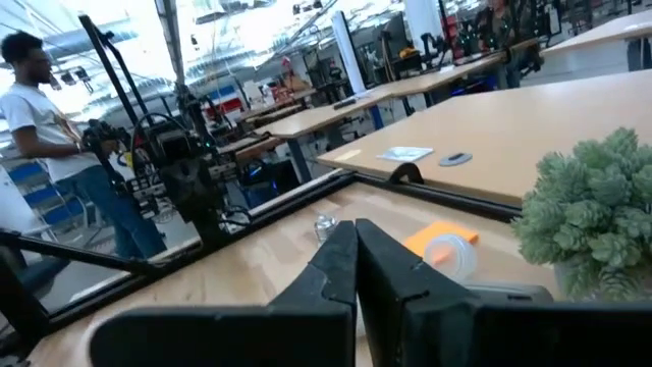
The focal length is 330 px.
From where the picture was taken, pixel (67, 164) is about 2072 millimeters away.
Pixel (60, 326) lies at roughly 624 millimeters from the camera.
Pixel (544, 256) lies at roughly 234 millimeters from the camera.
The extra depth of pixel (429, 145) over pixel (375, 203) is 266 millimeters.
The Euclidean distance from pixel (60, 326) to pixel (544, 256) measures 795 millimeters.
